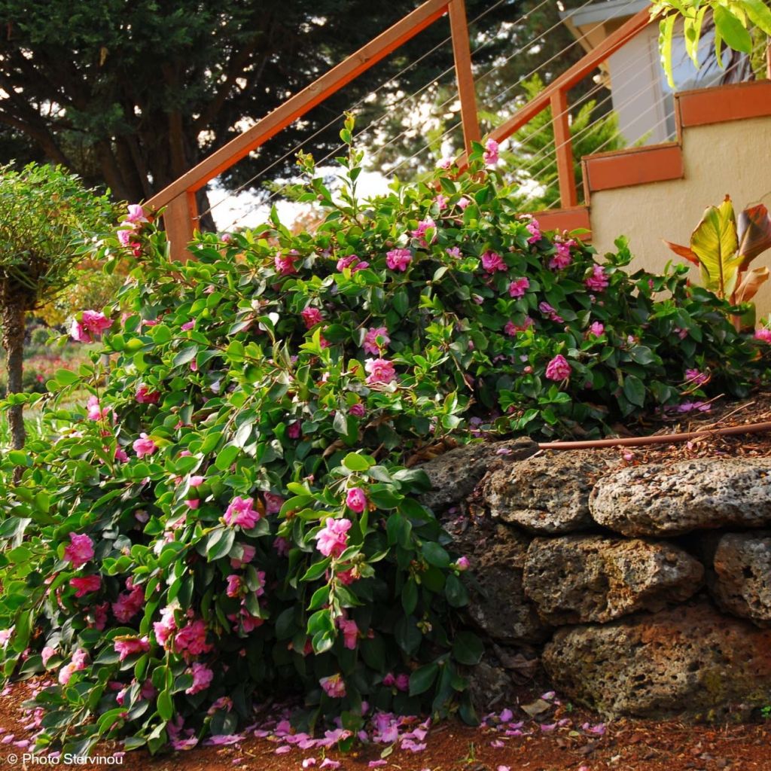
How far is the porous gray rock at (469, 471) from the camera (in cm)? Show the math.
Edges: (426, 501), (534, 441)
Physical size ≈ 34.0 cm
Size in pixels = √((534 - 426)² + (501 - 441)²) = 124 px
Focal length ≈ 910 px
Depth = focal length × physical size / size in pixels = 910 × 34.0 / 124 = 249.5 cm
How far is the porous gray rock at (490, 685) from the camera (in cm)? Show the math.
Edges: (483, 661), (483, 715)
Physical size ≈ 13.3 cm
Size in pixels = 715 - 661 = 54 px
Depth = focal length × physical size / size in pixels = 910 × 13.3 / 54 = 224.1 cm
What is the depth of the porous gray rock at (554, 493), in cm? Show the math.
Edges: (483, 497), (610, 462)
Physical size ≈ 33.5 cm
Size in pixels = √((610 - 483)² + (497 - 462)²) = 132 px
Depth = focal length × physical size / size in pixels = 910 × 33.5 / 132 = 230.9 cm
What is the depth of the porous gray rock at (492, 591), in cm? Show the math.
Edges: (489, 525), (512, 642)
Physical size ≈ 30.6 cm
Size in pixels = √((512 - 489)² + (642 - 525)²) = 119 px
Depth = focal length × physical size / size in pixels = 910 × 30.6 / 119 = 234.0 cm
